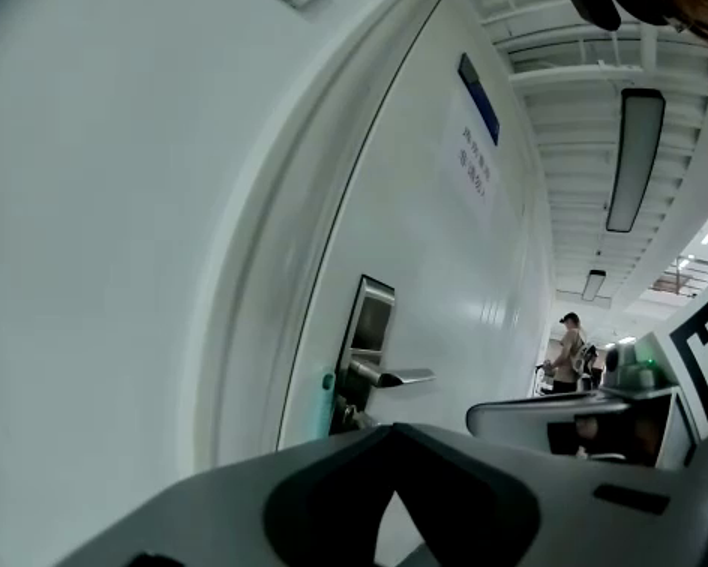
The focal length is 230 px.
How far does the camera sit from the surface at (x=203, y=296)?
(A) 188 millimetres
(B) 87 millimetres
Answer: (A) 188 millimetres
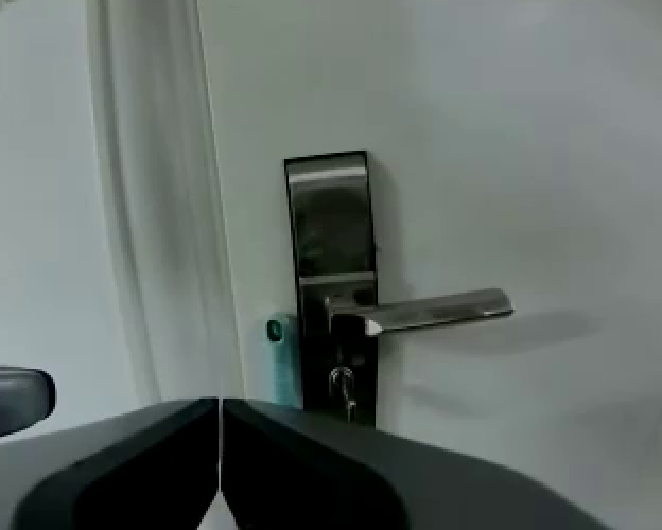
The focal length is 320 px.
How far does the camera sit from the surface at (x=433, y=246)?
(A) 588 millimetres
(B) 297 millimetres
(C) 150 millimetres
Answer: (B) 297 millimetres
